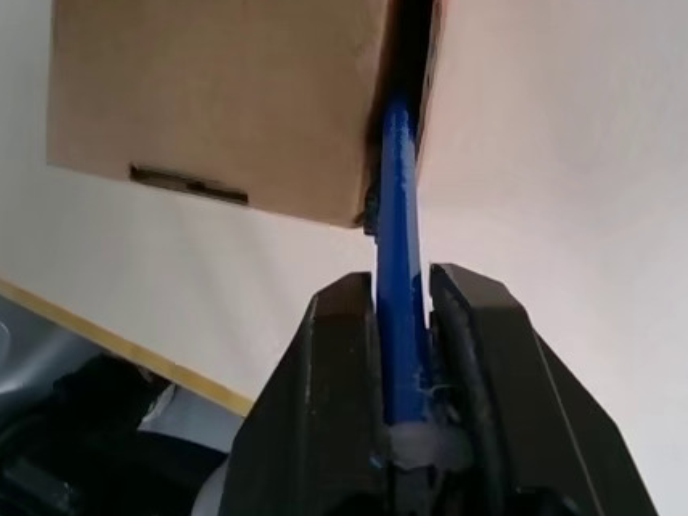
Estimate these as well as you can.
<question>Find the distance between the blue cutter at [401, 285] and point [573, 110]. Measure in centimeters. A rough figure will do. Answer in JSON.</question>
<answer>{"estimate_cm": 13}</answer>
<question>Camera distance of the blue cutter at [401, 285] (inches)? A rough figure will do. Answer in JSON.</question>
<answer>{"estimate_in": 3}</answer>
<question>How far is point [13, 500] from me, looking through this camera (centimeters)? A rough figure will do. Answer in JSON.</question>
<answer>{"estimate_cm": 35}</answer>
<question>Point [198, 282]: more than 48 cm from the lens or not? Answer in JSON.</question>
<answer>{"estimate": false}</answer>
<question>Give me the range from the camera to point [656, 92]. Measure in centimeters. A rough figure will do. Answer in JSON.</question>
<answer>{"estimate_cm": 18}</answer>
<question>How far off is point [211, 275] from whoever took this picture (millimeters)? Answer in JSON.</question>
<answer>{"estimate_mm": 245}</answer>
